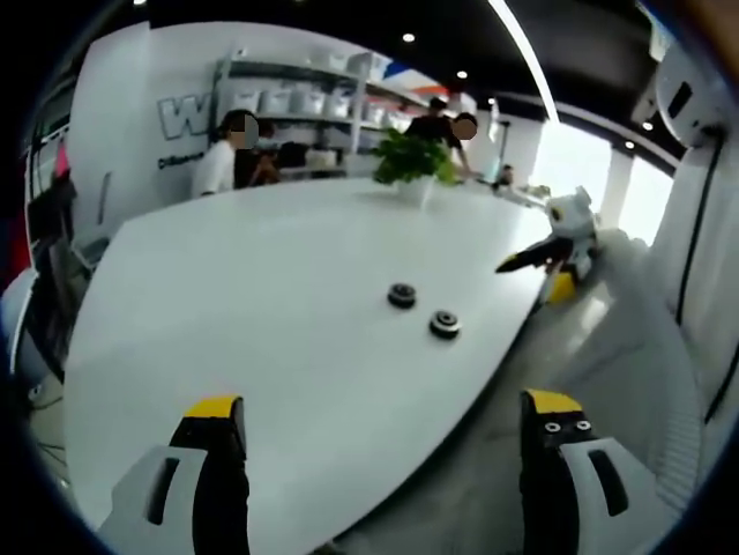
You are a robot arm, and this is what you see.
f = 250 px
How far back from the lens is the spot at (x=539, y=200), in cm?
~317.3cm
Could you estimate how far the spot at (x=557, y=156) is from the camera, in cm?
~338.7cm
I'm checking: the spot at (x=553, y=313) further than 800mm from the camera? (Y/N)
N
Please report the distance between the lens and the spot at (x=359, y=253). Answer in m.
~0.492m
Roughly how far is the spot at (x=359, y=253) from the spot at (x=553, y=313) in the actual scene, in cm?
~38.4cm
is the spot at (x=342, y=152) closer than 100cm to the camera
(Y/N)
N
